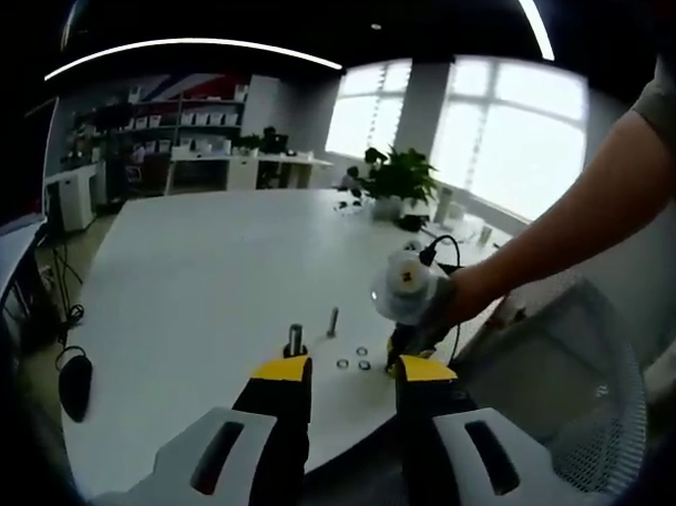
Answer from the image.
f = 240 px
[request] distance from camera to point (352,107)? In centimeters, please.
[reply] About 386.6 cm
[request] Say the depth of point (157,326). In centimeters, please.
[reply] About 30.1 cm
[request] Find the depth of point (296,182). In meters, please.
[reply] About 3.805 m
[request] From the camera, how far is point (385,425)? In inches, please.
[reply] About 9.6 in
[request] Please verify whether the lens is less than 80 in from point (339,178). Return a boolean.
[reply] False
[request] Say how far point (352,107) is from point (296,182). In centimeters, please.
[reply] About 184.5 cm
